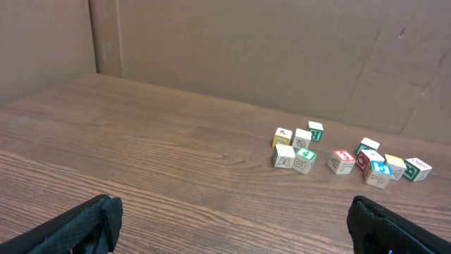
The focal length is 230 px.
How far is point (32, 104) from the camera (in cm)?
48.3
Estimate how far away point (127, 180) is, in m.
0.331
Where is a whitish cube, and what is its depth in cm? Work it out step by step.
Pixel: (378, 175)
Opposite edges: (374, 186), (381, 163)
Apparent span = √((381 − 374)² + (186 − 163)²) = 24 px
True span ≈ 4.1 cm
Distance = focal length × true span / apparent span = 230 × 4.1 / 24 = 39.3 cm
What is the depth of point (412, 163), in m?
0.407
